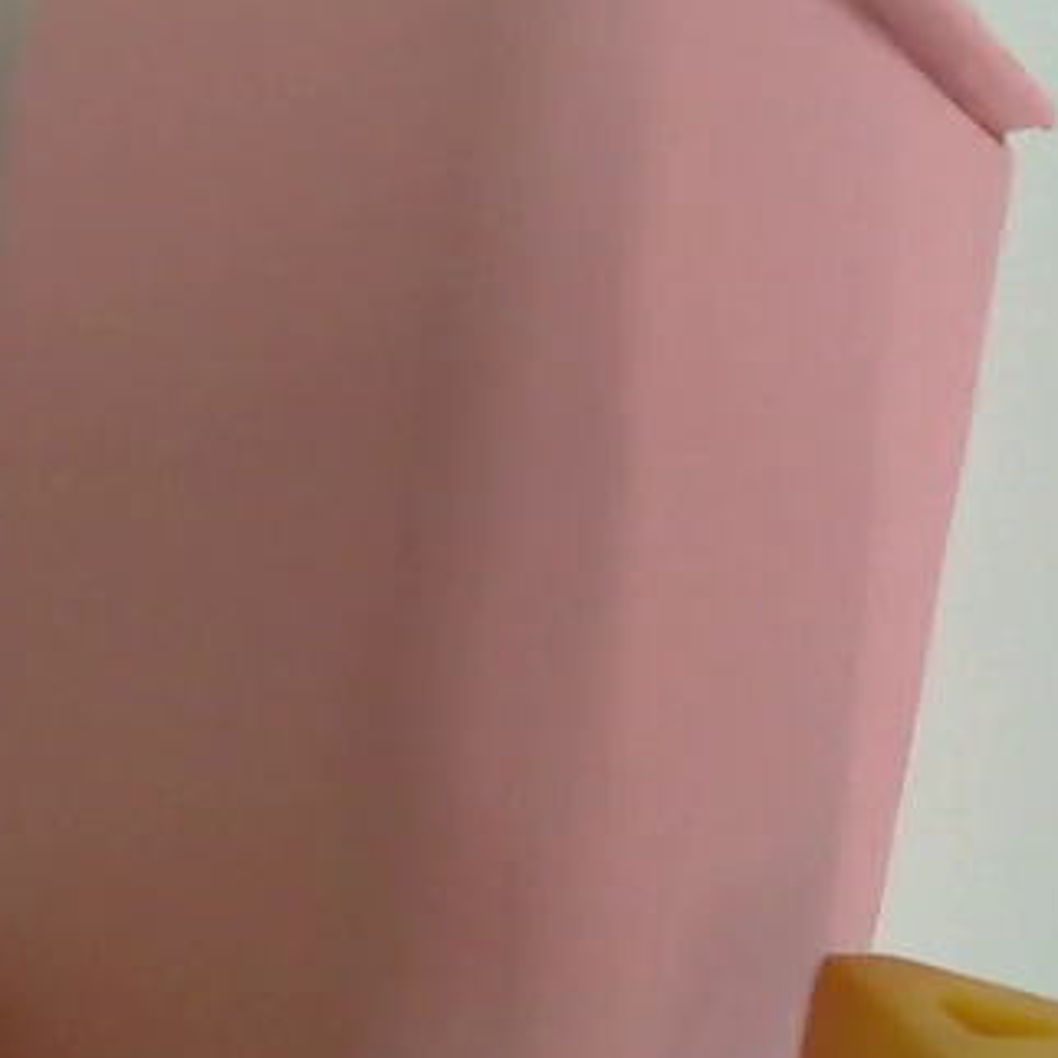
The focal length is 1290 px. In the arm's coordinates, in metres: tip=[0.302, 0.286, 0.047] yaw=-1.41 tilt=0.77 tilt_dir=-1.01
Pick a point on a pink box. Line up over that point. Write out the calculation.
Pink box: at (346, 915)
Going straight down, the gripper lands at: (93, 842)
Error right in the image ≈ -0.011 m (measured parallel to the ground, though from here the point appears right of the landing spot)
Error up in the image ≈ 0.015 m (measured parallel to the ground, though from here the point appears below the landing spot)
Image right, in the arm's axes = (cos(yaw), sin(yaw)) = (cos(-1.41), sin(-1.41)) = (0.160, -0.987)
Image up, in the arm's axes = (-sin(yaw), cos(yaw)) = (0.987, 0.160)
Move = error right × image right + error up × image up = -0.011 × (0.160, -0.987) + 0.015 × (0.987, 0.160) = (0.013, 0.013) m
New position = tip + move = (0.302, 0.286) + (0.013, 0.013) = (0.315, 0.299) m
Distance to move = √(0.013² + 0.013²) = 0.018 m
Already lined up (within 0.02 m)? 0.018 < 0.02, so yes
